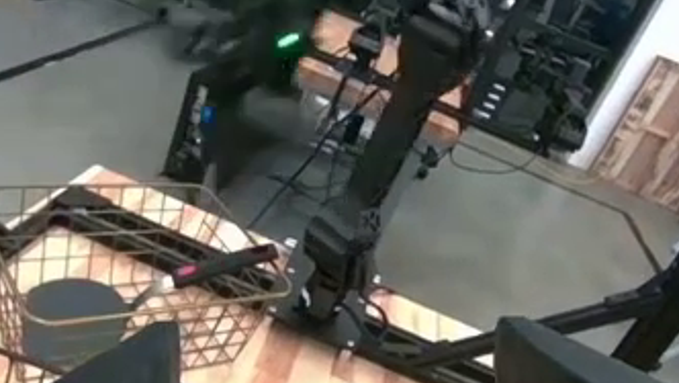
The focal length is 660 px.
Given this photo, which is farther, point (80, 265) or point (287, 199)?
point (287, 199)

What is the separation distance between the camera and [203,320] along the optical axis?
79.6cm

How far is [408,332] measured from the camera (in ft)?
3.00

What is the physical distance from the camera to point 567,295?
361.8 cm

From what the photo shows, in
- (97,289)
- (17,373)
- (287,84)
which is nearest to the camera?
(287,84)

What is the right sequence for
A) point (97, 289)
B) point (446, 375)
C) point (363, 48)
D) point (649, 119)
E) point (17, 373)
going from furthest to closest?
point (649, 119), point (363, 48), point (446, 375), point (97, 289), point (17, 373)

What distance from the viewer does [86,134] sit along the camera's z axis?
124.24 inches

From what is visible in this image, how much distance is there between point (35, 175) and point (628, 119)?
472.9 centimetres

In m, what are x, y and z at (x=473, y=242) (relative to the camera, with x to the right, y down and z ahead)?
(0.743, 0.293, 3.784)

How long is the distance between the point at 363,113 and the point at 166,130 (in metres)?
1.72

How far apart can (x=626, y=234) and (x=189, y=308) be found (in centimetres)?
475.2

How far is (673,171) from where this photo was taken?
5.71 meters

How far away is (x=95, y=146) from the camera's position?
3.06 m

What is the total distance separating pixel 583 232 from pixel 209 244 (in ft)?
13.64

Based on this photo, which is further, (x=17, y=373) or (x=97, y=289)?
(x=97, y=289)

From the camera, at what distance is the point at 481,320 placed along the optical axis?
3.04 metres

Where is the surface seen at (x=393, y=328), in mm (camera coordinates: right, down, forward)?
(73, 190, 912)

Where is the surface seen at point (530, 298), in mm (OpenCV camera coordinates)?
(970, 549, 3441)

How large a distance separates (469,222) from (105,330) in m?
3.47

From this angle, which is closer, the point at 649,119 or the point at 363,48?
the point at 363,48

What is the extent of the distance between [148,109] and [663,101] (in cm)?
410.8

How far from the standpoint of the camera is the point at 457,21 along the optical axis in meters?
0.69

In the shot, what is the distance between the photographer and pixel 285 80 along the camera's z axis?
541 mm
